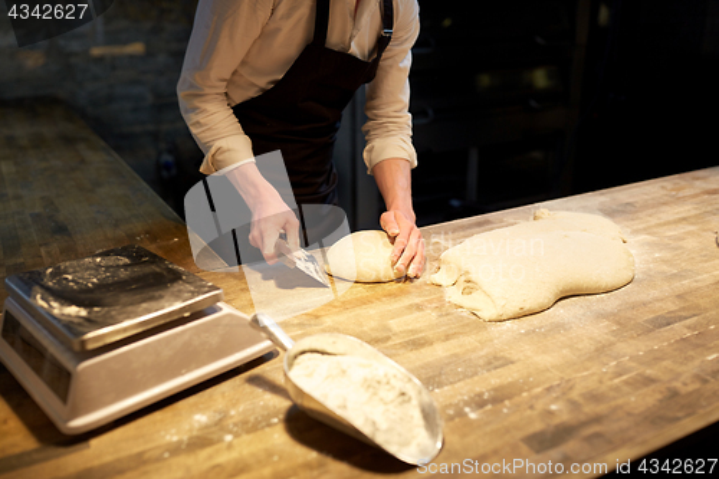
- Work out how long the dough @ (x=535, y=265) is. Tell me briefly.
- Approximately 0.38 m.
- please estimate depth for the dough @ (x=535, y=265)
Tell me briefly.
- Roughly 1.35 m from the viewpoint.
